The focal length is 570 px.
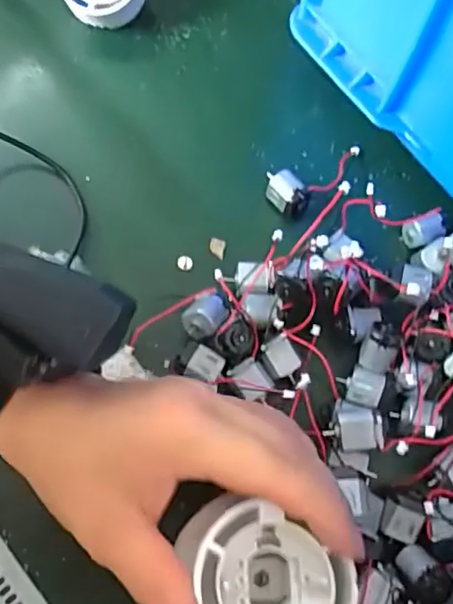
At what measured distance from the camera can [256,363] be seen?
0.29 metres

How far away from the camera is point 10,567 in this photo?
0.25 m

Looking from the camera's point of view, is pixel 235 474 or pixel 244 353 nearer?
pixel 235 474

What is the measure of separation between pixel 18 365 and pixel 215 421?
7.2 cm

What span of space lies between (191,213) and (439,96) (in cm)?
14.8

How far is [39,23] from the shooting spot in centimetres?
39.0

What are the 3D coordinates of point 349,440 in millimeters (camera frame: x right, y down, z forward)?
(57, 64, 261)

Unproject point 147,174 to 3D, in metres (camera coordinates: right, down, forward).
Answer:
(-0.048, -0.077, 0.347)

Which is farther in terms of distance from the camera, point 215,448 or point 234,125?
point 234,125

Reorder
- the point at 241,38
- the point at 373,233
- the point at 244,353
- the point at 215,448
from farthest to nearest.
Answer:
the point at 241,38 > the point at 373,233 > the point at 244,353 > the point at 215,448

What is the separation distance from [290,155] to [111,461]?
0.23 metres

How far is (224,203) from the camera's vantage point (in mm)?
343

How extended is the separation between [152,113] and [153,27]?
0.07 meters

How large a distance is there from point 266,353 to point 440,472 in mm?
100

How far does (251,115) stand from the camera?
1.188 ft

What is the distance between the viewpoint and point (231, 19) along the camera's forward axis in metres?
0.39

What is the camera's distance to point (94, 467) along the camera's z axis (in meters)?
0.19

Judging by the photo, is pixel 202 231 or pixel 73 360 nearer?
pixel 73 360

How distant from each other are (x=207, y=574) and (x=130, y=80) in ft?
0.99

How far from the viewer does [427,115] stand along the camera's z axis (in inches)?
12.57

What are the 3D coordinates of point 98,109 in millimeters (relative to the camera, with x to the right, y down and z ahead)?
(-81, -121, 363)

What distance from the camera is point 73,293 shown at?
0.663 ft

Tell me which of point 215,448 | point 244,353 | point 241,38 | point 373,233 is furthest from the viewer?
point 241,38
